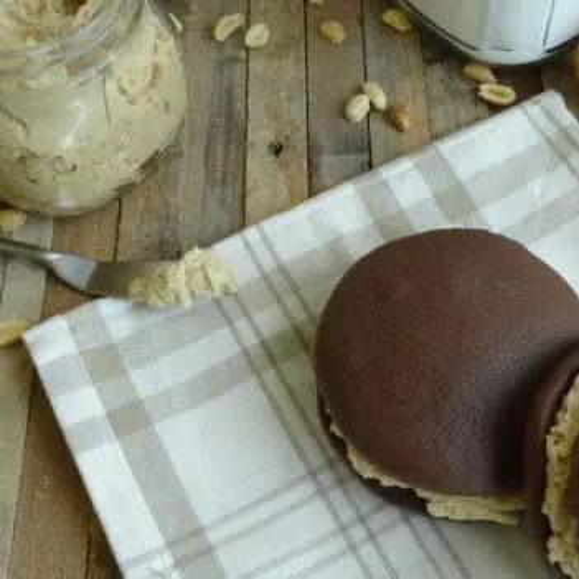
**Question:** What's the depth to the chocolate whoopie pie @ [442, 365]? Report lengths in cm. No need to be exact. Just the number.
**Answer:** 52

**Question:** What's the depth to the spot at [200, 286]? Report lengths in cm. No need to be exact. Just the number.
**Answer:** 58

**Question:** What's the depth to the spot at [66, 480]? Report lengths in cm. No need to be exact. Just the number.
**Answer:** 56

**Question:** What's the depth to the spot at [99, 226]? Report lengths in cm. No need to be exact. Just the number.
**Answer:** 61

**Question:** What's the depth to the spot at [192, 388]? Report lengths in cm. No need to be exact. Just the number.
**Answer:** 57

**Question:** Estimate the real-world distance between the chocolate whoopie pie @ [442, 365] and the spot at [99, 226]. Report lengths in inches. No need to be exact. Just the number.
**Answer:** 7

